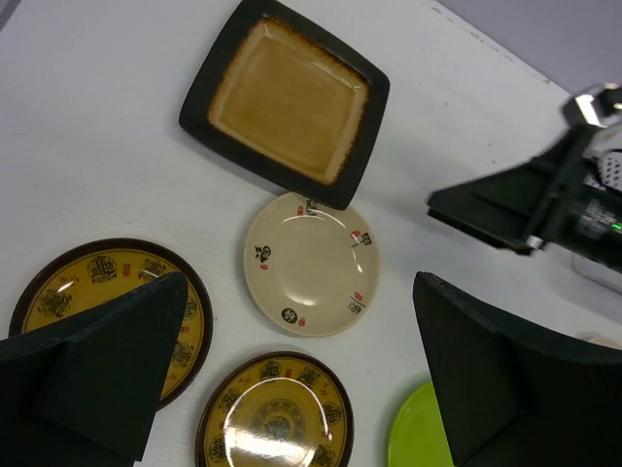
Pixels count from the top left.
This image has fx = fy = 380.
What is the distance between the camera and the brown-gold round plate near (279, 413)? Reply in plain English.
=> Estimated at 0.355 meters.
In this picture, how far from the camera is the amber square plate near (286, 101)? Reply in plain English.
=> It's roughly 0.419 meters from the lens.
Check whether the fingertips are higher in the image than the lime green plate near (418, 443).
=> Yes.
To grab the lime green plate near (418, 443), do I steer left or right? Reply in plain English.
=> Should be right.
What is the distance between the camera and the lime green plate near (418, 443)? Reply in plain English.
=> About 0.403 meters.
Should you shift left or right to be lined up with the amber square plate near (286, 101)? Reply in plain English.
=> Left.
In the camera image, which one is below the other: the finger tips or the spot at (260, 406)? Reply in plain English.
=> In the camera image, the spot at (260, 406) is below the finger tips.
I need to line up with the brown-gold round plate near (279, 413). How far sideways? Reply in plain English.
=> Best guess: 0.026 meters to the left.
